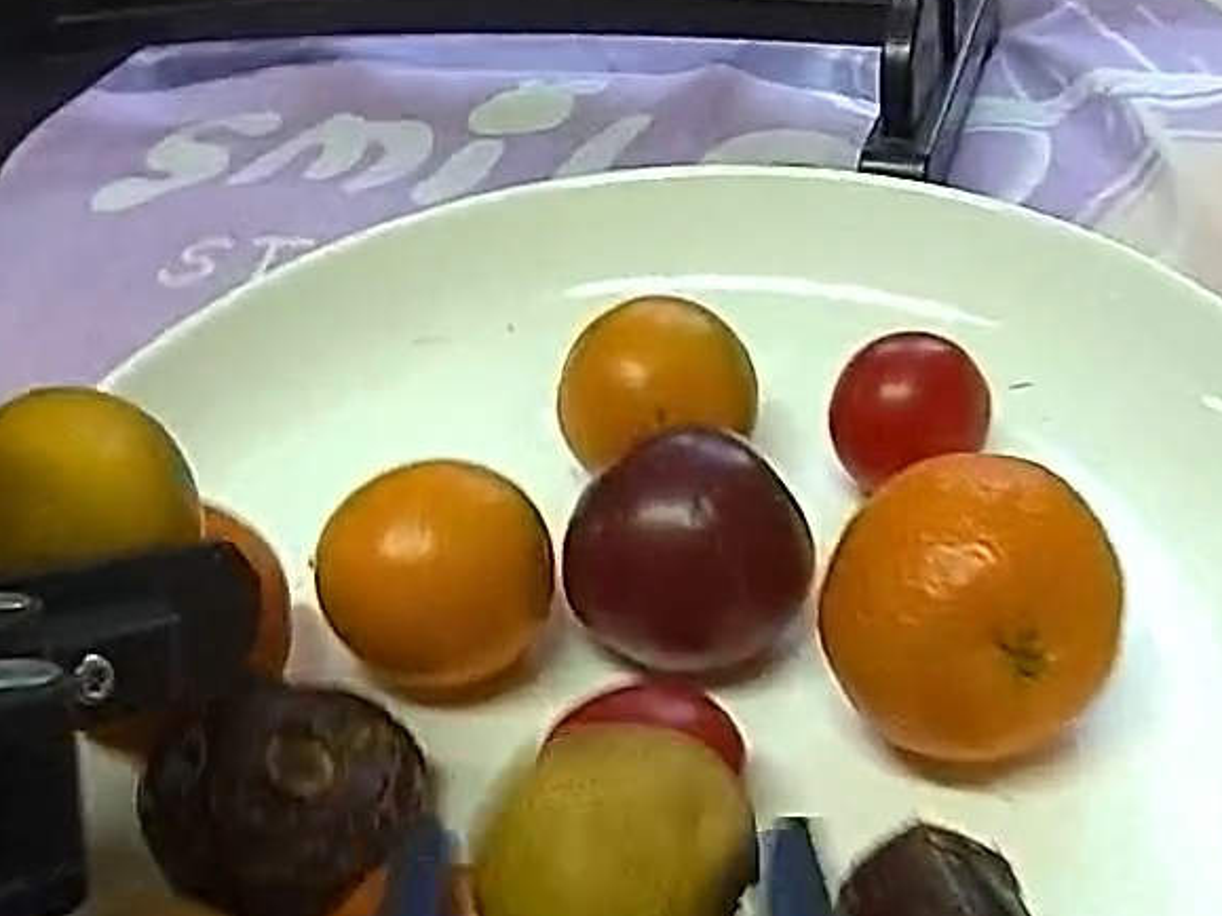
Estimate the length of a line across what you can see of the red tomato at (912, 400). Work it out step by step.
Real size: about 3.0 cm
Edges: (831, 431), (981, 374)
Apparent size = sqrt((981 - 831)^2 + (431 - 374)^2) = 160 px
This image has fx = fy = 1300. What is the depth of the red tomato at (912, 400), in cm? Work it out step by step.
Distance = focal length * real size / apparent size = 1300 * 3.0 / 160 = 24.4 cm
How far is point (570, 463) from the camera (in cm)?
26.0
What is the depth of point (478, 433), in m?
0.27
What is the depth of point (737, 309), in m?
0.28
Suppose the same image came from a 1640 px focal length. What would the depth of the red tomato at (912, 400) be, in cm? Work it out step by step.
Distance = focal length * real size / apparent size = 1640 * 3.0 / 160 = 30.8 cm
